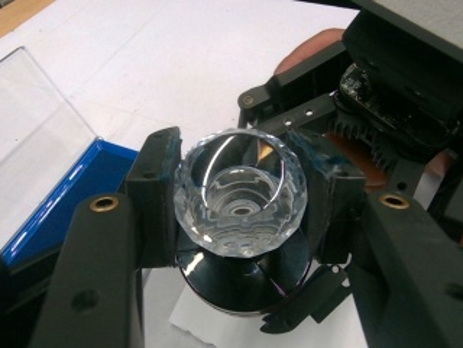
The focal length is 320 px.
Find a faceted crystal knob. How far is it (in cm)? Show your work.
Location: (239, 177)
Opposite edges: (175, 193), (306, 193)
Size in the image = 306 − 175 = 131 px
Physical size ≈ 3.7 cm
Distance = focal length × physical size / size in the image = 320 × 3.7 / 131 = 9.0 cm
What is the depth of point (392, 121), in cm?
12.3
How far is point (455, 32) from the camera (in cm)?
7.7
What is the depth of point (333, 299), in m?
0.13
